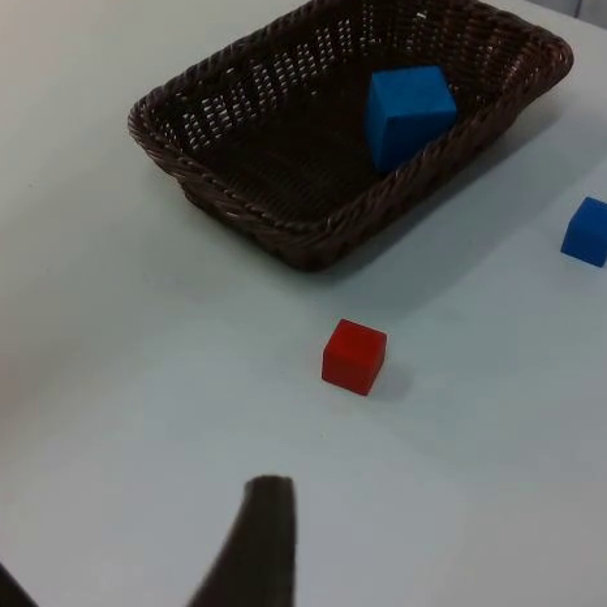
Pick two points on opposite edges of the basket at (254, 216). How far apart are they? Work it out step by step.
Actual size ≈ 28.0 cm
Edges: (198, 207), (494, 7)
Size in the image = sqrt((494 - 198)^2 + (207 - 7)^2) = 357 px
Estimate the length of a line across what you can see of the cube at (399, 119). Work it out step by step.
Actual size ≈ 6.8 cm
Edges: (365, 124), (456, 112)
Size in the image = sqrt((456 - 365)^2 + (124 - 112)^2) = 92 px
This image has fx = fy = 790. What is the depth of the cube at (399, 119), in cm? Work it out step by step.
Depth = focal length * actual size / size in the image = 790 * 6.8 / 92 = 58.4 cm
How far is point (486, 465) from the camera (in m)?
0.439
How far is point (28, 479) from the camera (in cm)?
44.5
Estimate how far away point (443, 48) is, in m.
0.655
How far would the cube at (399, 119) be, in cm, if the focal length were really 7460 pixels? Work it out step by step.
Depth = focal length * actual size / size in the image = 7460 * 6.8 / 92 = 551.4 cm
